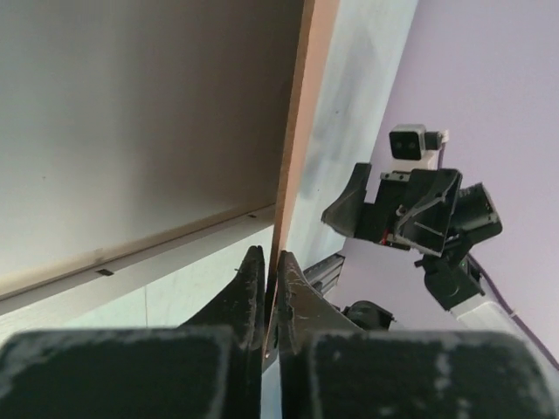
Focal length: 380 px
closer one (the surface at (129, 128), the surface at (255, 84)):
The surface at (129, 128).
lens-to-surface at (312, 380) distance:
3.3 cm.
the surface at (514, 57) camera distance:
79.5 cm.
depth at the surface at (455, 116):
84.3 cm.
the surface at (411, 35) camera depth:
86.8 cm.
